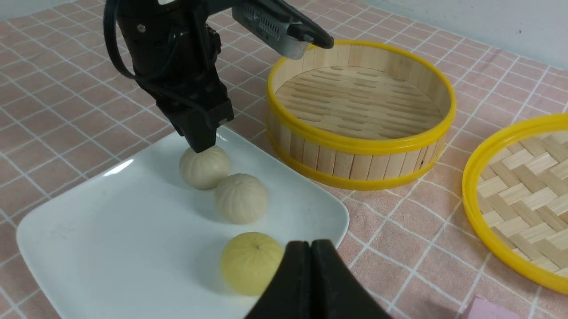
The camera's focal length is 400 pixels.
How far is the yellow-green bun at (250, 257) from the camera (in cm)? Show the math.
Physical span: about 5.3 cm
Opposite edges: (233, 289), (264, 233)
Span in pixels = sqrt((264 - 233)^2 + (289 - 233)^2) = 64 px
Depth = focal length * physical span / span in pixels = 400 * 5.3 / 64 = 33.1 cm
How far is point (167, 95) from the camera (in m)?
0.318
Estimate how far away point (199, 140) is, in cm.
35.7
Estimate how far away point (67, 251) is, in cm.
36.7
